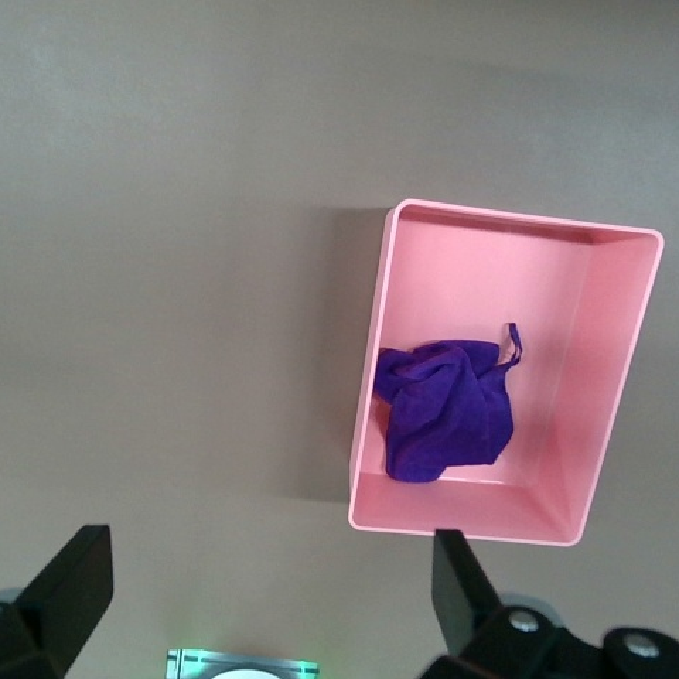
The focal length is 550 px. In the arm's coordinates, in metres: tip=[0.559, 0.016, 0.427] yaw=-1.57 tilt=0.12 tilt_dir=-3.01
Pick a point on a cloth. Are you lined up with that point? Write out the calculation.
Cloth: at (446, 406)
Spot straight below the gripper: (293, 301)
Offset right in the picture ≈ 0.159 m
Offset up in the picture ≈ -0.109 m
Picture right, in the arm's axes = (cos(yaw), sin(yaw)) = (cos(-1.57), sin(-1.57)) = (0.001, -1.000)
Picture up, in the arm's axes = (-sin(yaw), cos(yaw)) = (1.000, 0.001)
Move = offset right · picture right + offset up · picture up = 0.159 · (0.001, -1.000) + (-0.109) · (1.000, 0.001) = (-0.109, -0.159) m
New position = tip + move = (0.559, 0.016) + (-0.109, -0.159) = (0.450, -0.143) m
Length of the move = √((-0.109)² + (-0.159)²) = 0.193 m
Lined up (within 0.02 m)? 0.193 ≥ 0.02, so no
